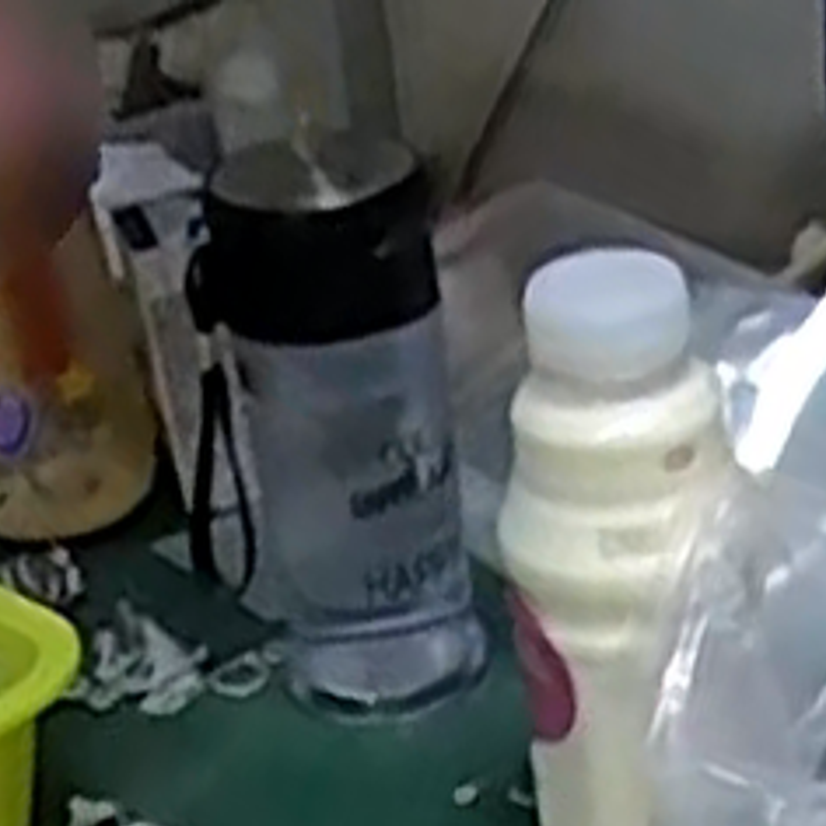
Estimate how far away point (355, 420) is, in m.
0.680
